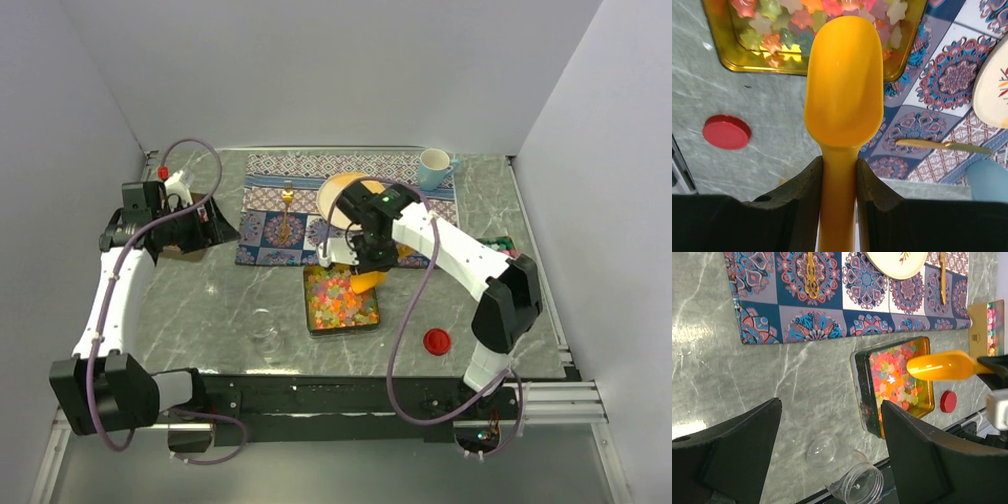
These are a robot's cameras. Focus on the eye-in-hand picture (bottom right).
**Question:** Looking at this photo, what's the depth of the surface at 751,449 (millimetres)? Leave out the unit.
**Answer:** 101

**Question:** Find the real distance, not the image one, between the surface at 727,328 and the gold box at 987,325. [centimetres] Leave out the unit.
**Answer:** 63.8

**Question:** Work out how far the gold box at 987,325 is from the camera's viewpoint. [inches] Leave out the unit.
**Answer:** 22.3

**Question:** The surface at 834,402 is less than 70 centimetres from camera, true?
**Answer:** yes

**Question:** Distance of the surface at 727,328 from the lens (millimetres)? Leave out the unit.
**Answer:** 279

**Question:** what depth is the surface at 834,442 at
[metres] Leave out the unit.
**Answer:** 0.396

